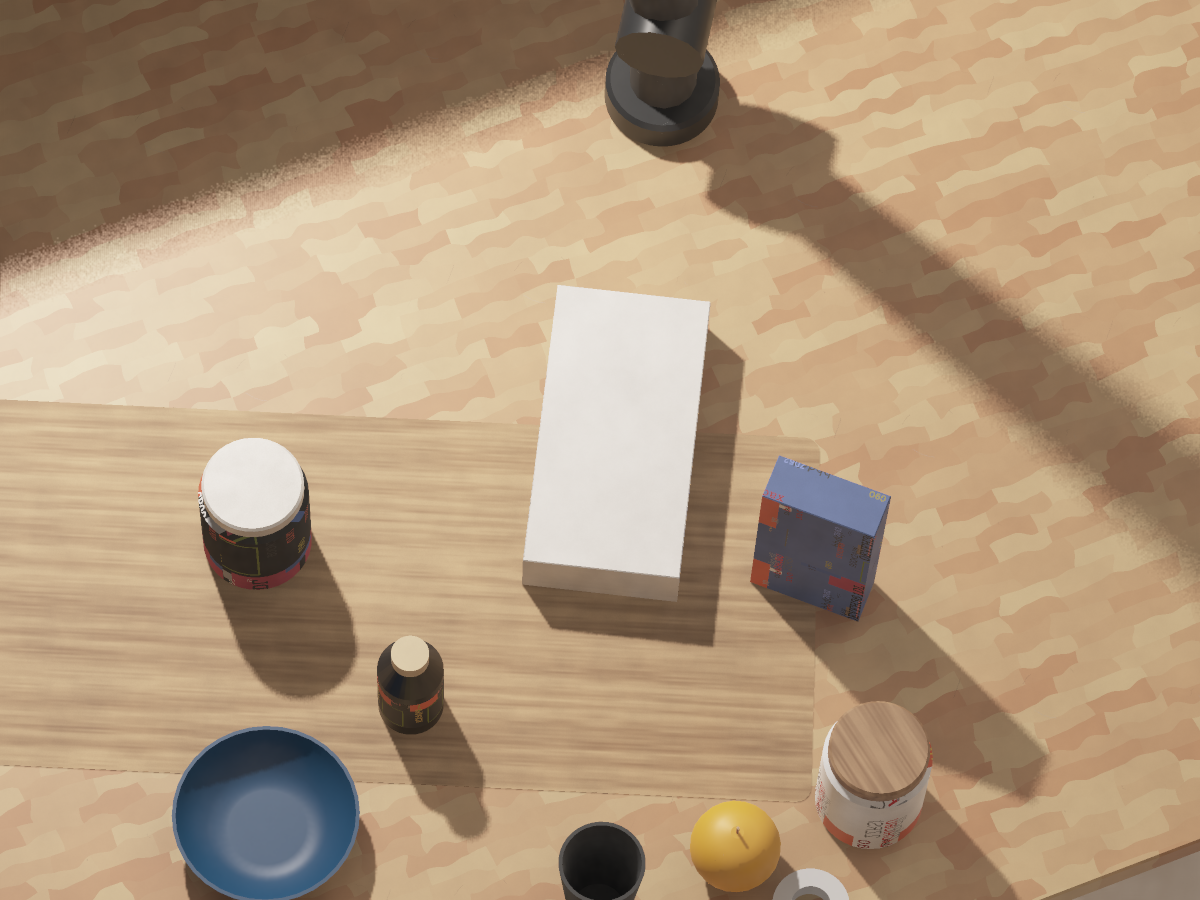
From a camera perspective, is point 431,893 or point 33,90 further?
point 33,90

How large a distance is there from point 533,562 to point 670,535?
4.45 inches

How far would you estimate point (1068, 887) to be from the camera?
411.3cm

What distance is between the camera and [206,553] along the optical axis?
418.8 cm

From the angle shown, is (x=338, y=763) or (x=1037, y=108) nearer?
(x=338, y=763)

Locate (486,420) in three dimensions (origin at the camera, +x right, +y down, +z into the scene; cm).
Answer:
(-9.4, -2.4, 426.4)

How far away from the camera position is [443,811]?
162.41 inches

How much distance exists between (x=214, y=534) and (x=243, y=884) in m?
0.28

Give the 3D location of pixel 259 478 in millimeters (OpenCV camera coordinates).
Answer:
(-270, 23, 4106)

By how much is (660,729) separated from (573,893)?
0.22 metres

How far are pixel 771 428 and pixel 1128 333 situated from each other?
0.31 meters

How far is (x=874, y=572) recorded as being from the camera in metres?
4.18

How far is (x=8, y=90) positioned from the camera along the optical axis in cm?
437.5

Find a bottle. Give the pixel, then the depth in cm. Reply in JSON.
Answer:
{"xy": [410, 685], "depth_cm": 407.2}

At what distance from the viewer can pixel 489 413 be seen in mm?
4267

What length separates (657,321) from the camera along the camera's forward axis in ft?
13.93

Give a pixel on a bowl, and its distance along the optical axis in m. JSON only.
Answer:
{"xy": [265, 814], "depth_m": 4.115}

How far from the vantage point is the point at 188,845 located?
408.1 centimetres
